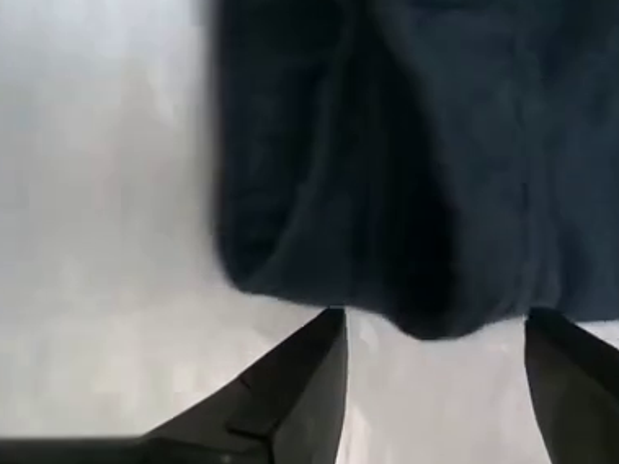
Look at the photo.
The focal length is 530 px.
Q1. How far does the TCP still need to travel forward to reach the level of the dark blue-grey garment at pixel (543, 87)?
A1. Around 7.9 cm to go.

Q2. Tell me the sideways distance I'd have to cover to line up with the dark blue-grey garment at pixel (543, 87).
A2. My estimate is 4.0 cm to the right.

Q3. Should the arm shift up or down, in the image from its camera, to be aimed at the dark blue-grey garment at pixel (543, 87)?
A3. Move up in the image.

